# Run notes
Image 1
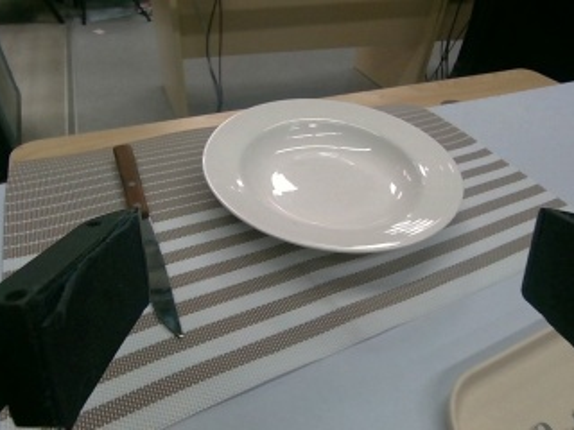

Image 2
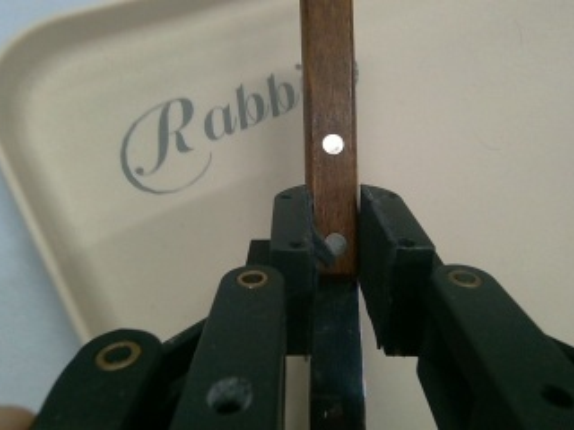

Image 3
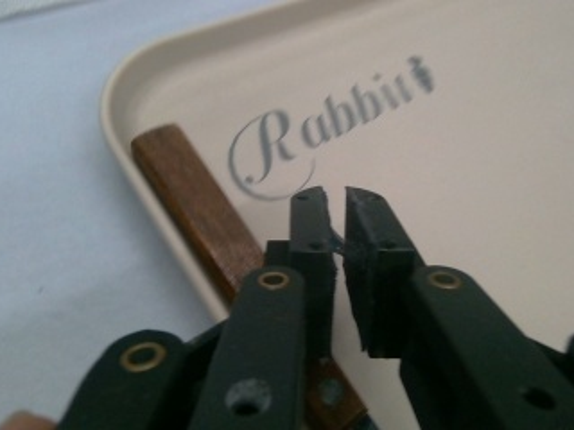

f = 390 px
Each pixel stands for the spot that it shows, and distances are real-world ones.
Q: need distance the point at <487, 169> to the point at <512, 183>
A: 1.1 cm
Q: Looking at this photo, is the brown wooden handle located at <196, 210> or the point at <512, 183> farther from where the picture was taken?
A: The point at <512, 183>
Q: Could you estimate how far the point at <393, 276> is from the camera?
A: 7.6 cm
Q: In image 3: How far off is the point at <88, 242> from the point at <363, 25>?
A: 14.1 cm
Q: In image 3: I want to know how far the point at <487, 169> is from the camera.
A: 14.8 cm
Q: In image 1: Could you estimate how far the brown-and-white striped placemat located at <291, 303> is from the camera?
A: 25.6 cm
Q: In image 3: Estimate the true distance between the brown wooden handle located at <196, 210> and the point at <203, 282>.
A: 2.0 cm
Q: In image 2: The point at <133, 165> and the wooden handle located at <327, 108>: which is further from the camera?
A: The point at <133, 165>
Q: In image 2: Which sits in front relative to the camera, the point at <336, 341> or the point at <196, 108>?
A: The point at <336, 341>
